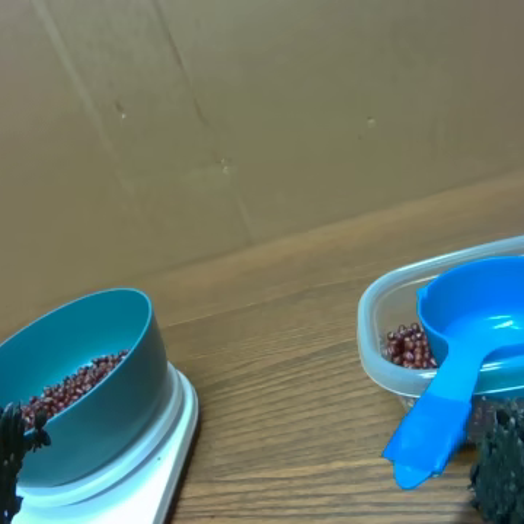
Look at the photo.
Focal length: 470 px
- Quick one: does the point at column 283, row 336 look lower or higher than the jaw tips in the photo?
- The point at column 283, row 336 is higher in the photo.
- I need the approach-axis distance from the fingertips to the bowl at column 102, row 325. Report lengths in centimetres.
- Estimated 28.6 cm.
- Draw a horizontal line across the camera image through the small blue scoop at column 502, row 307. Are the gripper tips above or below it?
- In the camera image, the gripper tips are below the small blue scoop at column 502, row 307.
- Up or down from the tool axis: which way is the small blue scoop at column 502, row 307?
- It's down.
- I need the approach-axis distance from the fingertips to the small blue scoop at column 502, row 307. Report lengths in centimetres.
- Estimated 19.2 cm.
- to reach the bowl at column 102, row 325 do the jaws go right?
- no
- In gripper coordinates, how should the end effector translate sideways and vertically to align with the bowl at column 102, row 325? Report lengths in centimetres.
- Move 14.1 cm to the left and 15.7 cm down.
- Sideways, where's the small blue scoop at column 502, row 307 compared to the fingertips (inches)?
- I'd say 6.2 in to the right.
